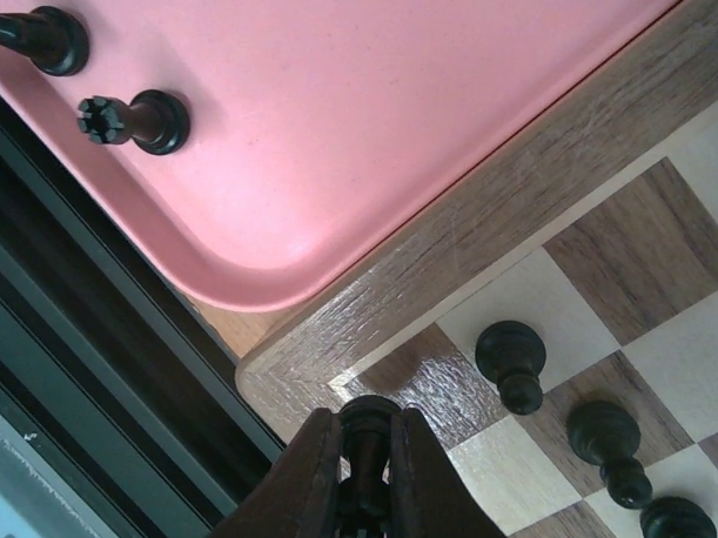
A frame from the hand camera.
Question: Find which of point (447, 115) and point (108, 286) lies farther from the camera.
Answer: point (108, 286)

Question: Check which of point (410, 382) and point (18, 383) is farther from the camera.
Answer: point (18, 383)

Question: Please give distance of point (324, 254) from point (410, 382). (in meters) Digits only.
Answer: 0.043

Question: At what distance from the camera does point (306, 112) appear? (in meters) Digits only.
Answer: 0.125

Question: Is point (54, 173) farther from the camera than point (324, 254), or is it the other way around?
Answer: point (54, 173)

